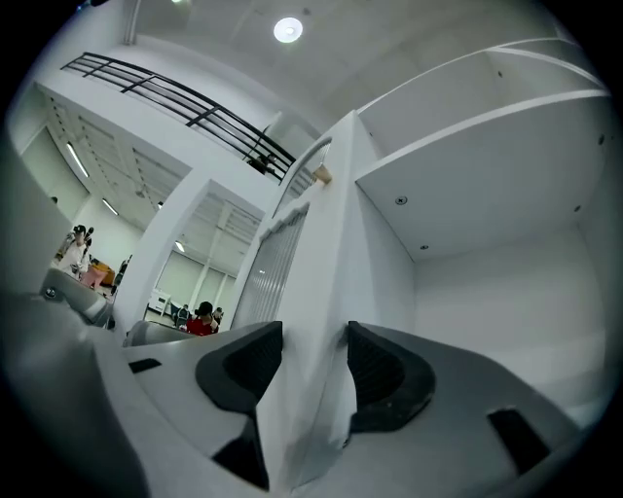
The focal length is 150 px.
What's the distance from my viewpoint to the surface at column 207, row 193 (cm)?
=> Estimated at 138.6 cm.
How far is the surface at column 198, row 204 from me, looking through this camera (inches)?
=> About 50.4 in from the camera.
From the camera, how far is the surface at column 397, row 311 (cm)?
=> Maybe 16.1 cm.
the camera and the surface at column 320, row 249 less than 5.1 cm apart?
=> nope
